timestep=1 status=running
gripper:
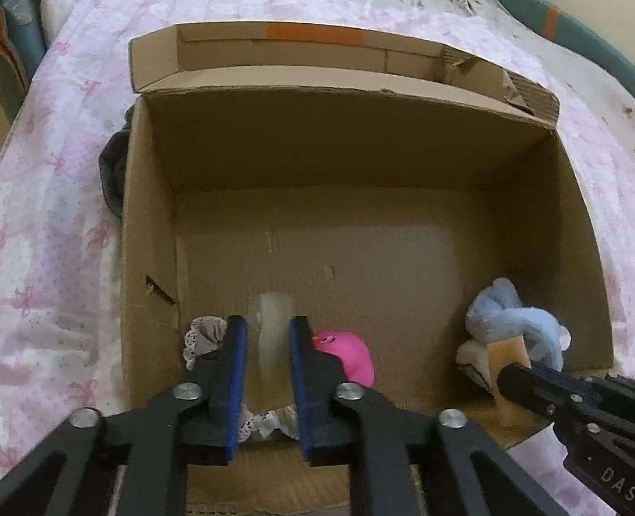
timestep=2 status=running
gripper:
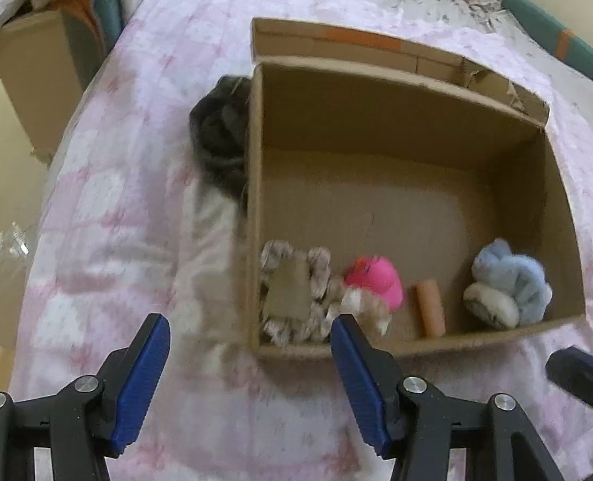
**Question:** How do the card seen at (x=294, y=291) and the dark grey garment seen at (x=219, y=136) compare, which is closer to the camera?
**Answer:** Closer: the card

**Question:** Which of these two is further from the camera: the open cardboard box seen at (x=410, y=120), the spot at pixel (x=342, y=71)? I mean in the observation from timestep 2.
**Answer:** The open cardboard box seen at (x=410, y=120) is more distant.

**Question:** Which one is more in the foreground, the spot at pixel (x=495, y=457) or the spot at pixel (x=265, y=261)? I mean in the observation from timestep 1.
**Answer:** The spot at pixel (x=495, y=457), by the look of it.

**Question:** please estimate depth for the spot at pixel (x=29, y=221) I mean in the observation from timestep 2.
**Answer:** 788 mm.

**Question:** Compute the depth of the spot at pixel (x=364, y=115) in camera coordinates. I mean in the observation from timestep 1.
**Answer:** It's about 176 mm away.

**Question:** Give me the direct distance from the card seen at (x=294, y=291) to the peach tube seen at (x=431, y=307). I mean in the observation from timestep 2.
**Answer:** Roughly 125 mm.

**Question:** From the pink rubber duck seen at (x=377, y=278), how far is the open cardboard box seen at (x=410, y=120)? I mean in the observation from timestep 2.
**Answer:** Close to 137 mm.

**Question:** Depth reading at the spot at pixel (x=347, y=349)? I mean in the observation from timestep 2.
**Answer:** About 100 mm from the camera.

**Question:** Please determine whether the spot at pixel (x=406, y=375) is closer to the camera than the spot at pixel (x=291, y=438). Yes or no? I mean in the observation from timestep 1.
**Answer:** no

